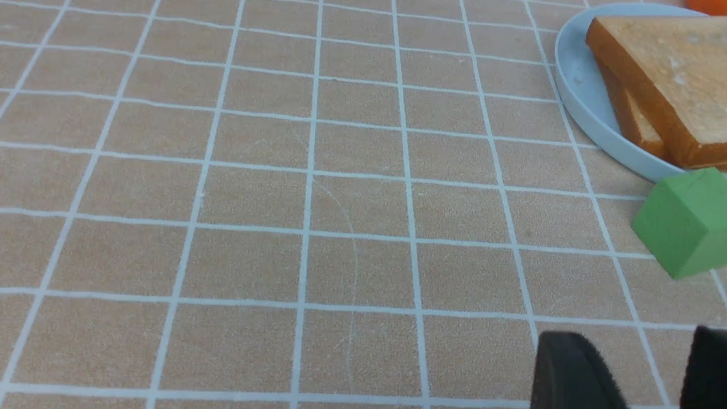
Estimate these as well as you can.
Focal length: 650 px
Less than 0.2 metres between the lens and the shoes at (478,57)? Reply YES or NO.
not in the image
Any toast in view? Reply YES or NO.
YES
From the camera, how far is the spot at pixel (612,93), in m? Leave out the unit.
0.362
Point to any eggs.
no eggs visible
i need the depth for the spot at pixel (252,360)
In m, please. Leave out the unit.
0.227
